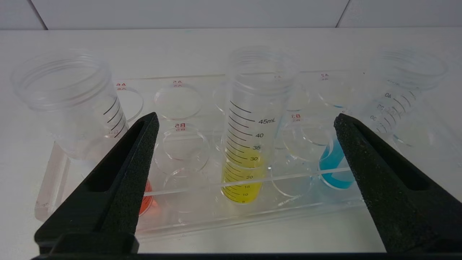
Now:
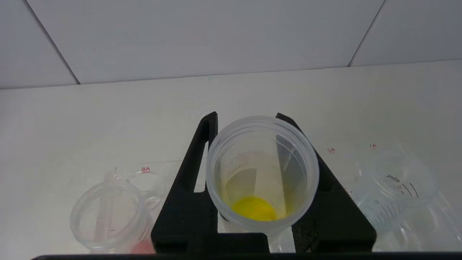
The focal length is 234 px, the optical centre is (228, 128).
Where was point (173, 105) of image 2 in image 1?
[154, 54]
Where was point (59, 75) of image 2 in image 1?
[23, 16]
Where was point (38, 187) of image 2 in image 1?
out of view
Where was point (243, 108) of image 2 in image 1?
[229, 59]
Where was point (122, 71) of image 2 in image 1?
[98, 16]
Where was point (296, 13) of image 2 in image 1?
out of view
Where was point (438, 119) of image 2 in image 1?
[422, 76]
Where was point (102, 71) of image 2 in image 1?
[75, 15]
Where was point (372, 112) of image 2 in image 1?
[359, 67]
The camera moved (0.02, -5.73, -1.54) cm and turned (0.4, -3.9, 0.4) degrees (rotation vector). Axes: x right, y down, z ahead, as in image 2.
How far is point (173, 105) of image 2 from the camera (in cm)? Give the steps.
Same point in image 1: (154, 54)
Lens distortion: small
With the camera's turn undone = (154, 54) rotated by (-0.4, 3.9, -0.4) degrees = (171, 58)
Shift in y = 58 - 105 = -47 px
Pixels from centre = 58 - 128 = -70 px
Depth = (focal length * move down - pixels from centre * move ahead) / shift = (234 * (-5.73) - (-70) * (-1.54)) / (-47) = (-1340.82 - 107.8) / (-47) = -1448.62 / (-47) = 30.8 cm
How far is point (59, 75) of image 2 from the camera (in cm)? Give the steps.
Same point in image 1: (23, 16)
Lens distortion: small
With the camera's turn undone = (23, 16) rotated by (-0.4, 3.9, -0.4) degrees = (49, 25)
Shift in y = 25 - 75 = -50 px
Pixels from centre = 25 - 128 = -103 px
Depth = (focal length * move down - pixels from centre * move ahead) / shift = (234 * (-5.73) - (-103) * (-1.54)) / (-50) = (-1340.82 - 158.62) / (-50) = -1499.44 / (-50) = 30.0 cm
